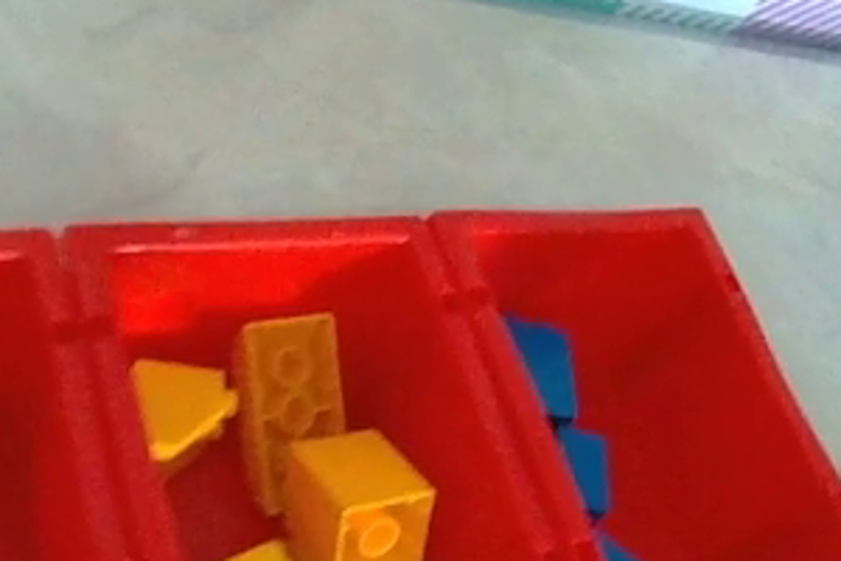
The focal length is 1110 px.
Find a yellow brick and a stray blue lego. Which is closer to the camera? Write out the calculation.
Yellow brick: pixel (354, 495), depth ~ 33.0 cm
Stray blue lego: pixel (548, 349), depth ~ 41.2 cm
Depths: 33.0 < 41.2
Closer to the camera: yellow brick
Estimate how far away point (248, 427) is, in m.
0.370
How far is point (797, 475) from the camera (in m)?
0.377
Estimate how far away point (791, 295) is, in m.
0.534
